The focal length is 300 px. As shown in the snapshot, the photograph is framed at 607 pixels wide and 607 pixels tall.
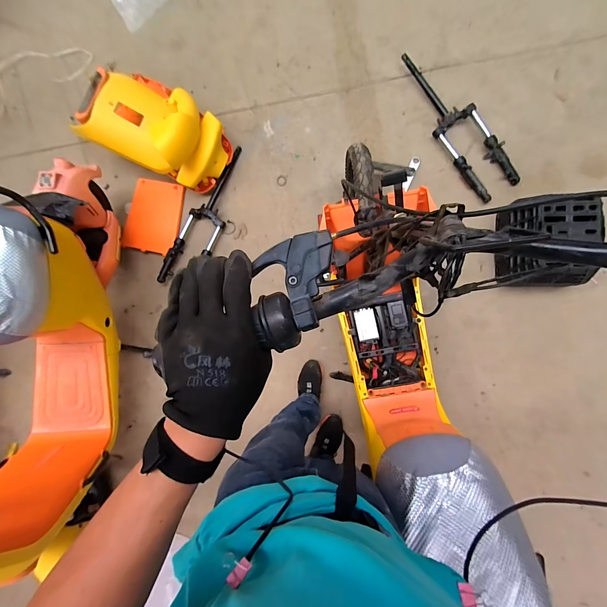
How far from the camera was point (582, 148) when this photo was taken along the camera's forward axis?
1204mm

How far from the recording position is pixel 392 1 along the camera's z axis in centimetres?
129.5

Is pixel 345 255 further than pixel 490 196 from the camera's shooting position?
No

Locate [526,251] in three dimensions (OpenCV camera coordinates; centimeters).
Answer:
(21.4, -5.0, 28.3)

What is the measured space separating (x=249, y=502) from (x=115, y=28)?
83.71 inches

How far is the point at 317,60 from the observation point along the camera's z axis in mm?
1339

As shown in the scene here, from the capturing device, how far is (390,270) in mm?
274

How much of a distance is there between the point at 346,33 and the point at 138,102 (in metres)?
0.958

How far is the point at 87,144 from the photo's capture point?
1.378m

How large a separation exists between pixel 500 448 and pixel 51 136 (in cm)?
255.9

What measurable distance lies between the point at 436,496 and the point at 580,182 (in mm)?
1319

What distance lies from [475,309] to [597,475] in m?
0.727

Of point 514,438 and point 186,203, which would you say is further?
point 186,203

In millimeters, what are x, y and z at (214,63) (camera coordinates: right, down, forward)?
(-427, -1147, 1411)

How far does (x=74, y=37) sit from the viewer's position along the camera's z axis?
1491mm

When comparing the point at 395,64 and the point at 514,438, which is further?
the point at 395,64

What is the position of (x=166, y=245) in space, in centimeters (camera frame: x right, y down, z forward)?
(-62.4, -26.7, 134.8)

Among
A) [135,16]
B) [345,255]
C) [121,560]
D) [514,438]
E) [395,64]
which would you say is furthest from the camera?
[135,16]

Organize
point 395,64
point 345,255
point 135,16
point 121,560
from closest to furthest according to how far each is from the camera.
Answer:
point 121,560 < point 345,255 < point 395,64 < point 135,16

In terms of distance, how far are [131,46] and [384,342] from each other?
1838 mm

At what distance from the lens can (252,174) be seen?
51.68 inches

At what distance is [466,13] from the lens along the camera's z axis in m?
1.265

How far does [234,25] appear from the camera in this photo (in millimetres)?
1376
